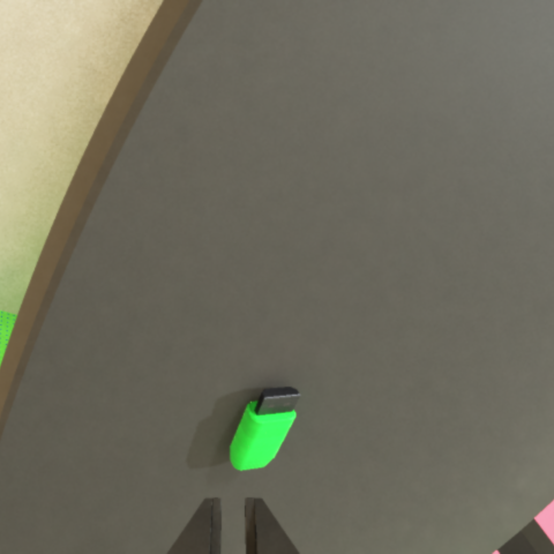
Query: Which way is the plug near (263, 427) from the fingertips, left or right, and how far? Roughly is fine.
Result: 1 centimeter to the right.
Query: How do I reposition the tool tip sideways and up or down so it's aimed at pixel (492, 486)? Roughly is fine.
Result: 25 centimeters to the right; 23 centimeters down.
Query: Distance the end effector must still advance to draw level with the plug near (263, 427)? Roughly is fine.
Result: 4 centimeters.
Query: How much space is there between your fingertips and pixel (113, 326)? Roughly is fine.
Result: 6 centimeters.
